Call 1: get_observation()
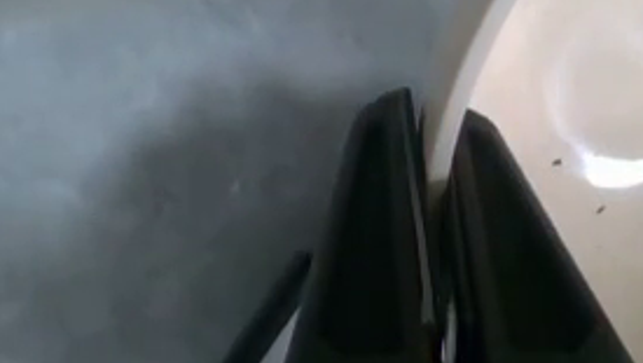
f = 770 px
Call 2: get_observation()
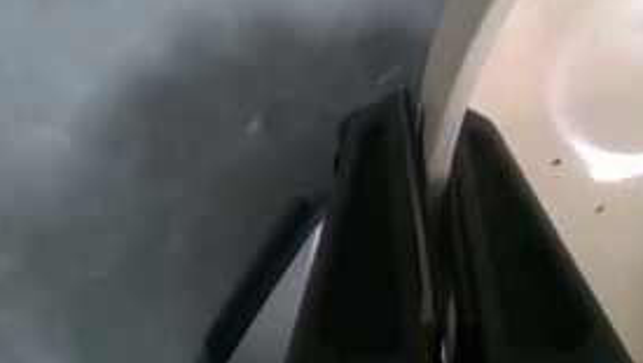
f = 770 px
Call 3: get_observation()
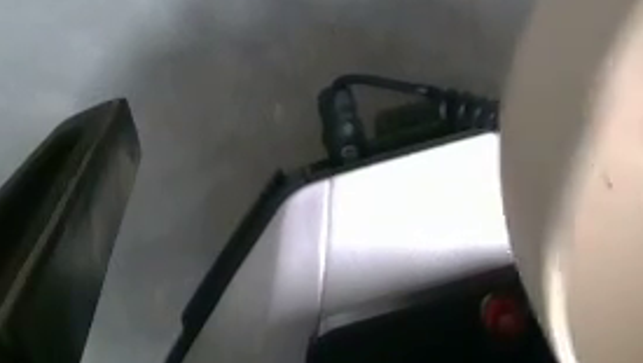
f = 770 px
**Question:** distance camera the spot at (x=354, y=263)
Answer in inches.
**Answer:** Approximately 18.9 inches

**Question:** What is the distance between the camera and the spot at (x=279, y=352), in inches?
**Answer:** Approximately 19.0 inches

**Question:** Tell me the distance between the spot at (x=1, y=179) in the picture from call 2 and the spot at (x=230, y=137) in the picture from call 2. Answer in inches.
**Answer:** Approximately 7.8 inches

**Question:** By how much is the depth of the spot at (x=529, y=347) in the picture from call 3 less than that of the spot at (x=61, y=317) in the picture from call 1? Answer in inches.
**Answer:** 8.7 inches

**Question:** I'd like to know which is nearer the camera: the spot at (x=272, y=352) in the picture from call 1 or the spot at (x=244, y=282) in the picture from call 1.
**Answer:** The spot at (x=272, y=352) in the picture from call 1

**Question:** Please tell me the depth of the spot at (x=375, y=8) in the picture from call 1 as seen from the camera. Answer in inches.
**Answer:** Approximately 29.3 inches

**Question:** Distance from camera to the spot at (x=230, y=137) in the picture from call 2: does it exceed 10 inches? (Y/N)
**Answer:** Y

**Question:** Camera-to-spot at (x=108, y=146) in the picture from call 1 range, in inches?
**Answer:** Approximately 28.0 inches

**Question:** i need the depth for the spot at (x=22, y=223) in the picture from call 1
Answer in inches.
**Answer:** Approximately 27.7 inches

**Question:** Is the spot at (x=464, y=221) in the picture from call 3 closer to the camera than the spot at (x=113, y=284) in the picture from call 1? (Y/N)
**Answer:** Y

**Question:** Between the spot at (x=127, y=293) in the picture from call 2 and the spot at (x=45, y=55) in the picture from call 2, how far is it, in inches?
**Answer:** Approximately 9.0 inches

